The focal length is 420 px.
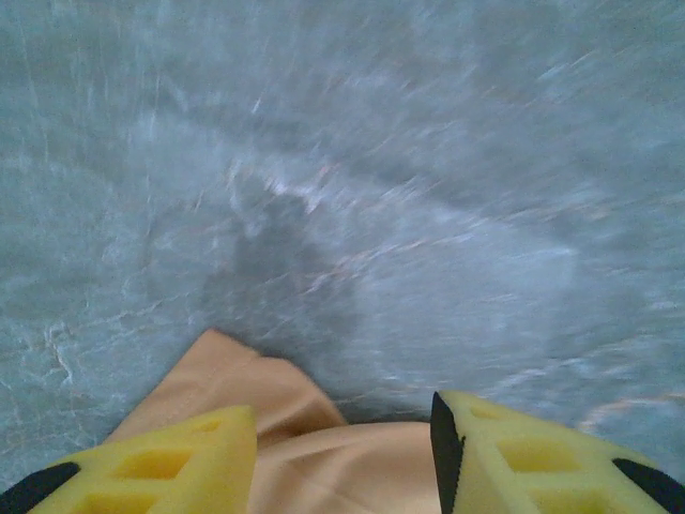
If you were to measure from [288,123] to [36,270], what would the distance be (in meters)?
0.11

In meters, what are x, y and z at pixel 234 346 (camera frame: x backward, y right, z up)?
(-0.164, -0.040, -0.034)

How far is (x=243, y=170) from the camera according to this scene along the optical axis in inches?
6.27

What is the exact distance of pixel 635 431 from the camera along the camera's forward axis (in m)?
0.20

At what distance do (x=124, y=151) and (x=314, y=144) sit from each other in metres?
0.07

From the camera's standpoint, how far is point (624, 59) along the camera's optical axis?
0.591ft

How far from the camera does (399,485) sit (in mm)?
171

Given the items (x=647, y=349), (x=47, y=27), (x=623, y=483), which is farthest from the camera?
(x=647, y=349)

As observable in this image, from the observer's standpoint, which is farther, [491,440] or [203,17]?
[203,17]

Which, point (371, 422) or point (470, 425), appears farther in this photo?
point (371, 422)

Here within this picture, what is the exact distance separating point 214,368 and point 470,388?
10.8 centimetres

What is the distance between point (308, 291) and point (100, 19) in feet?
0.40

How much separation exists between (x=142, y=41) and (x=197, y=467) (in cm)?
14.9

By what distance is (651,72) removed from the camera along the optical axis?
0.18 meters

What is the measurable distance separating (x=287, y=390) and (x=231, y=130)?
10.2cm

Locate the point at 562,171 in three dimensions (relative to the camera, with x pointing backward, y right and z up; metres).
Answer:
(-0.180, 0.097, 0.037)

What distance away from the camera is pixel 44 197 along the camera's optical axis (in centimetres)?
14.9

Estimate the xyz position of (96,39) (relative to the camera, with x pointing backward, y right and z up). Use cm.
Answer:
(-14.8, -8.5, 7.7)

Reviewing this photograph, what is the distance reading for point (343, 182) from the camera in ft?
0.54

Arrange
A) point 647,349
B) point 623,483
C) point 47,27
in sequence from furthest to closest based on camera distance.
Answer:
point 647,349
point 47,27
point 623,483

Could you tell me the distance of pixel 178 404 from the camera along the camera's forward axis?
6.34 inches

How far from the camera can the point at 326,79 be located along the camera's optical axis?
6.35 inches
